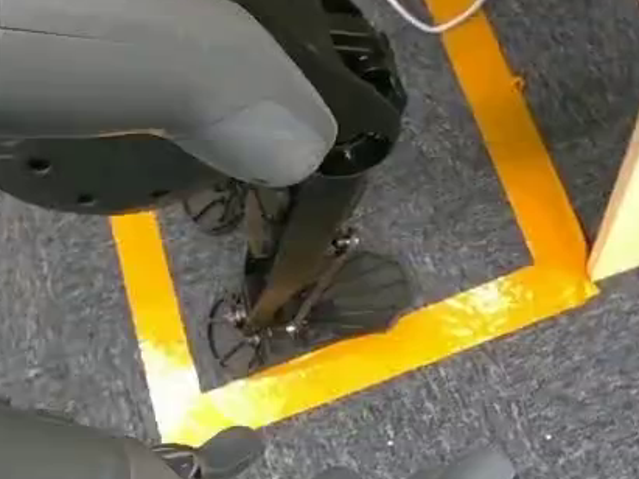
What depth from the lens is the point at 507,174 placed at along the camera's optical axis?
808 millimetres

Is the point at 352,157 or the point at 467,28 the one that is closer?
the point at 352,157

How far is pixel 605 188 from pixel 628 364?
207mm

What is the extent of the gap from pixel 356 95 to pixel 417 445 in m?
0.46

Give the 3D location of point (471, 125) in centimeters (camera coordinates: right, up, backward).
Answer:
(18.9, 14.1, -84.4)

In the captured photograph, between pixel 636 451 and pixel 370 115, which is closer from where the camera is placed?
pixel 370 115

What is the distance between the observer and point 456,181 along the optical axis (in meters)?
0.82

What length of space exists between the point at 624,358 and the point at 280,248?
408mm

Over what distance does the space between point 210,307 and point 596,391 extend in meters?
0.46

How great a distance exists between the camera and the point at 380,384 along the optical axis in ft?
2.45

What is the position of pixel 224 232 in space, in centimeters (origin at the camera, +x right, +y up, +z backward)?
(-12.0, 0.8, -86.3)

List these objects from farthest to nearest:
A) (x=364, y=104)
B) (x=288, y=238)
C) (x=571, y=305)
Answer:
(x=571, y=305) → (x=288, y=238) → (x=364, y=104)

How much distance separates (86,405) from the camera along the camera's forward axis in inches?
32.07

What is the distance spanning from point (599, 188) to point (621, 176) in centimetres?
26.0

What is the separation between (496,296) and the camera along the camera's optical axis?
0.76m

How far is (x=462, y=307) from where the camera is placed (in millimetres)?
761

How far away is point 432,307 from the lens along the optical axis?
768mm

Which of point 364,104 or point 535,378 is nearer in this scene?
point 364,104

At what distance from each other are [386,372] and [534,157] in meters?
0.31

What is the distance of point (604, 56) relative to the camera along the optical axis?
0.84m

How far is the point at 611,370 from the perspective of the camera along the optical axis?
27.56 inches

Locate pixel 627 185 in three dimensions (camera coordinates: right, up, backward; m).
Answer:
(0.243, 0.042, -0.529)

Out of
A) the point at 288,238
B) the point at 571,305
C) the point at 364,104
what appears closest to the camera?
the point at 364,104
